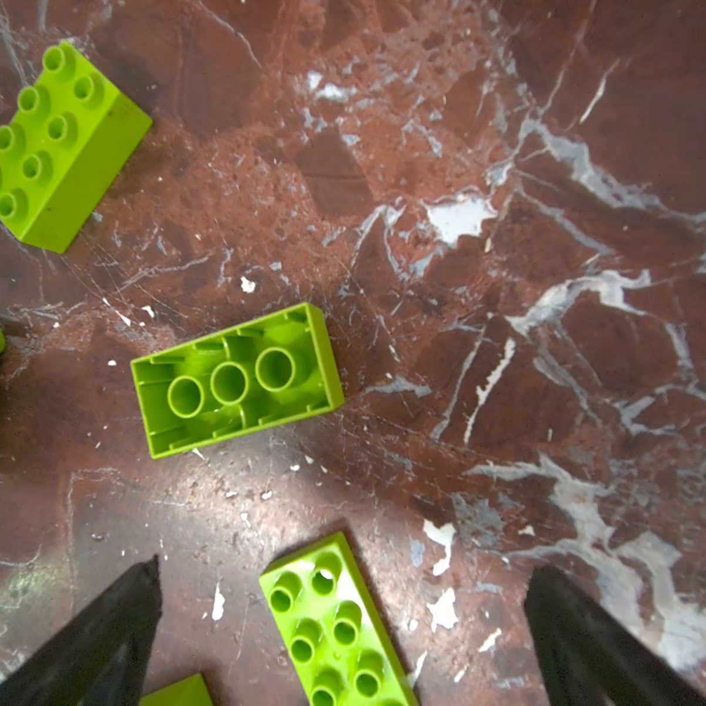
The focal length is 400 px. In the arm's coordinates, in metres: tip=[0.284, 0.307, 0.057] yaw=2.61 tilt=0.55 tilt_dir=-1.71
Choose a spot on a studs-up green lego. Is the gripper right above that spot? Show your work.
Studs-up green lego: pixel (72, 136)
Where the gripper would land: (363, 513)
Gap right in the image ~ -0.100 m
Gap up in the image ~ 0.125 m
Image right, in the arm's axes = (cos(yaw), sin(yaw)) = (cos(2.61), sin(2.61)) = (-0.862, 0.507)
Image up, in the arm's axes = (-sin(yaw), cos(yaw)) = (-0.507, -0.862)
Move = gap right * image right + gap up * image up = -0.100 * (-0.862, 0.507) + 0.125 * (-0.507, -0.862) = (0.023, -0.158) m
New position = tip + move = (0.284, 0.307) + (0.023, -0.158) = (0.307, 0.149) m
Length of the move = sqrt(0.023**2 + (-0.158)**2) = 0.160 m
Lined up (within 0.02 m)? 0.160 >= 0.02, so no
